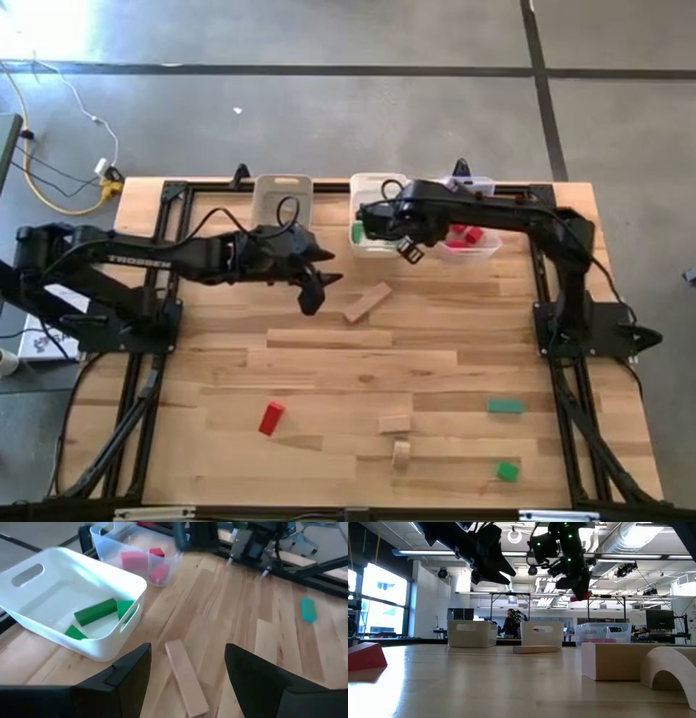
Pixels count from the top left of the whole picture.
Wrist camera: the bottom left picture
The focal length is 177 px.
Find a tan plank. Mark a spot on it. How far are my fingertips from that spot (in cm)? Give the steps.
Where the fingertips would meet: at (191, 652), depth ≈ 11.0 cm
Tan plank: at (184, 677), depth ≈ 27.1 cm
Forward = object depth − fingertip depth = 27.1 − 11.0 = 16.1 cm
Right of the fingertips ≈ 0.5 cm
Down from the fingertips ≈ 6.6 cm
Straight-line distance = √(forward² + right² + down²) = √(16.1² + 0.5² + 6.6²) = 17.4 cm
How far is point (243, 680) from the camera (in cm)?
8.4
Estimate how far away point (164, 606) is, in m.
0.372
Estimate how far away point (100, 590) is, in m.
0.351
